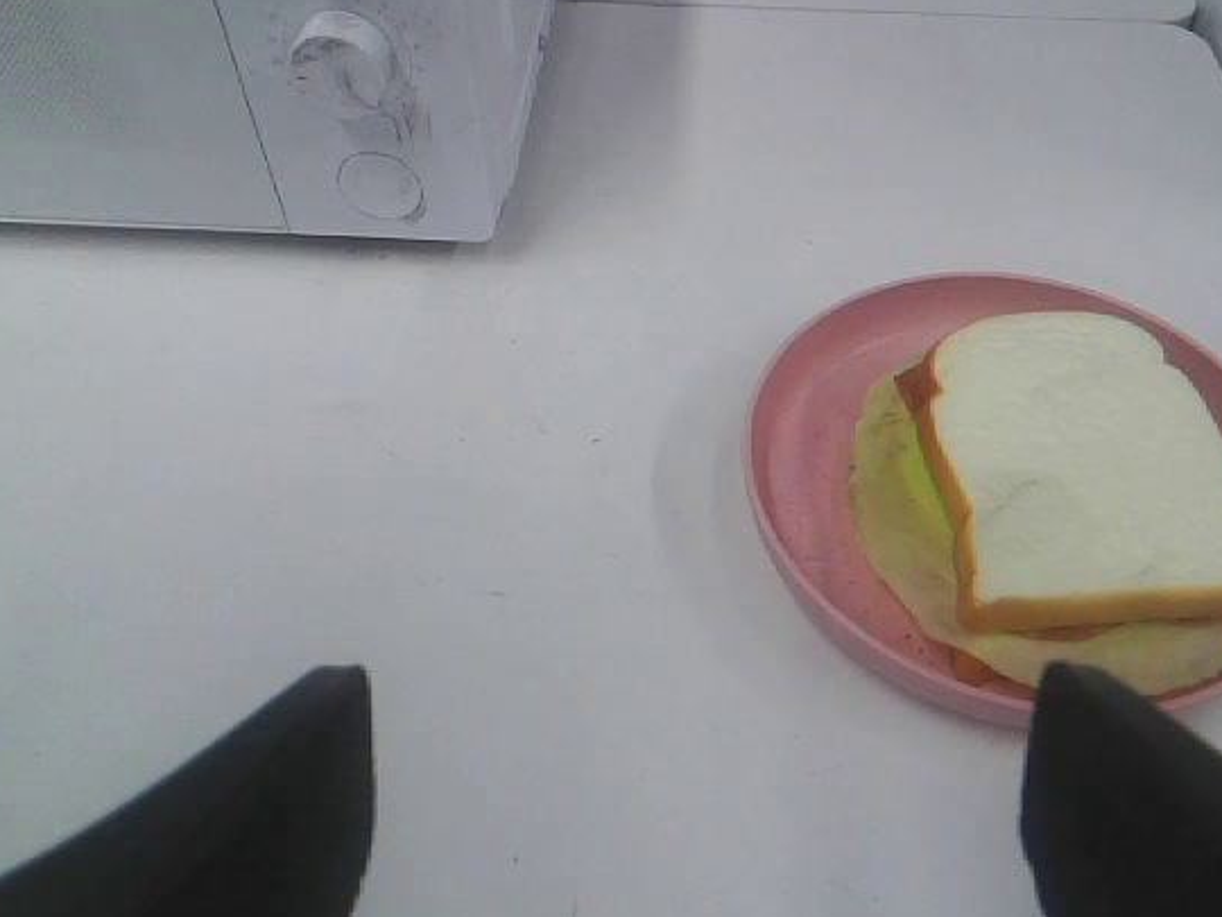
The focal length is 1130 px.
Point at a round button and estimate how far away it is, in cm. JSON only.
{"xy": [379, 184], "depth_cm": 49.0}
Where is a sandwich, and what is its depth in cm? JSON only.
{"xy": [1053, 508], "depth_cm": 38.0}
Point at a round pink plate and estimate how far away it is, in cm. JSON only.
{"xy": [876, 331], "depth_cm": 48.4}
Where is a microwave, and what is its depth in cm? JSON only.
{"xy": [308, 93], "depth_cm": 43.7}
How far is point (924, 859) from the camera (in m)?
0.354
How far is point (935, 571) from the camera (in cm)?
39.1
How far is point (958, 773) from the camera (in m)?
0.372
